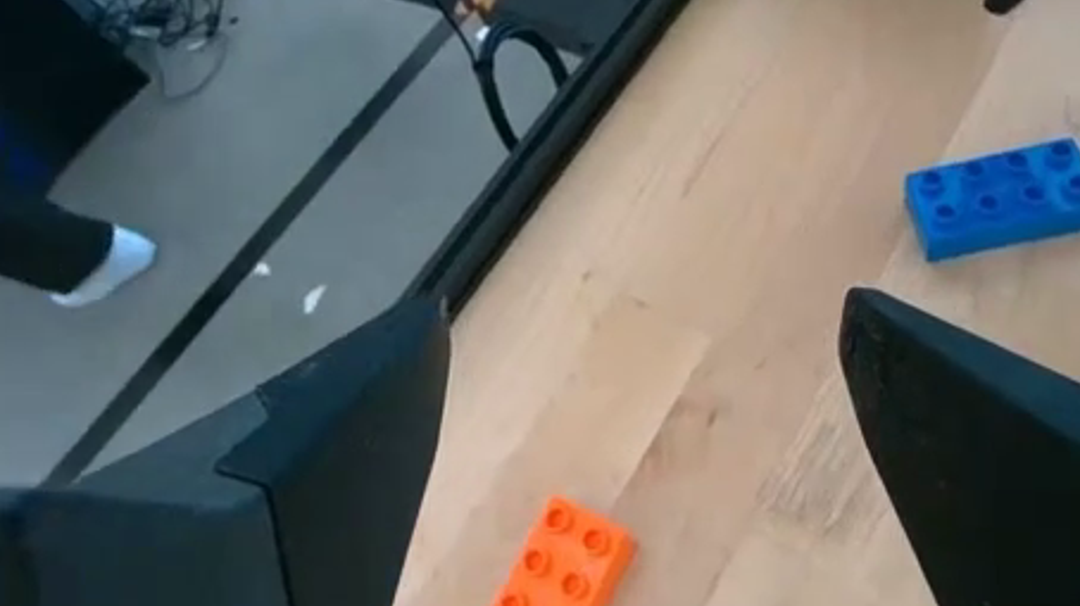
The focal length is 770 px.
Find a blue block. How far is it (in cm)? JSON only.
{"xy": [1016, 196], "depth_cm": 28.8}
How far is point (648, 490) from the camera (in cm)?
28.9
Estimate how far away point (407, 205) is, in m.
1.591
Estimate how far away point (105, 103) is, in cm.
210.2
